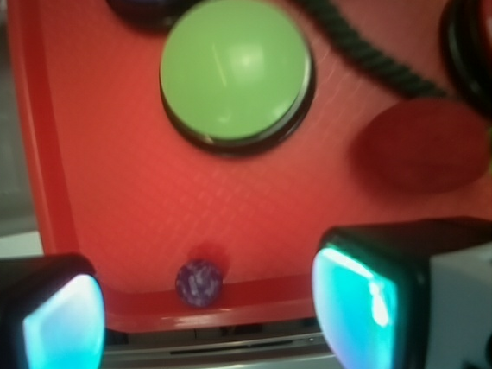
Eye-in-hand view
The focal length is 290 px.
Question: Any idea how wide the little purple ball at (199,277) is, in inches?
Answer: 1.0 in

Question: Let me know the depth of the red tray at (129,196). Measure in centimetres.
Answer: 18.1 cm

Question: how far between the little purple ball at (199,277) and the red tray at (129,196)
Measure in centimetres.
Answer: 6.8 cm

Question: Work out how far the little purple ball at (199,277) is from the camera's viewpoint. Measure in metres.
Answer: 0.152 m

